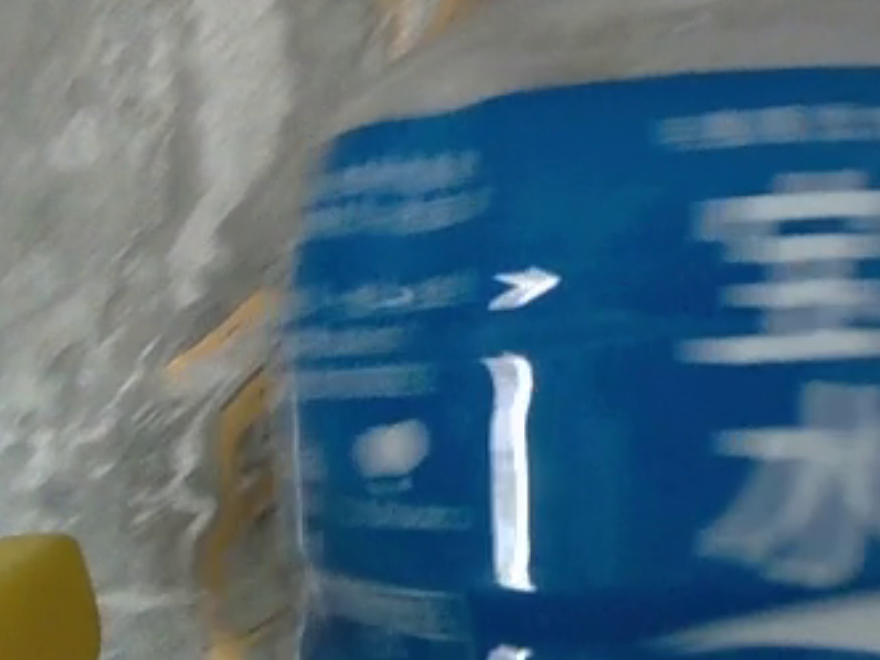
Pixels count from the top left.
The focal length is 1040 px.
Relative to the gripper's fingertips, the bottle near (x=727, y=420) is positioned 0.8 cm right, 3.5 cm up and 2.3 cm back.
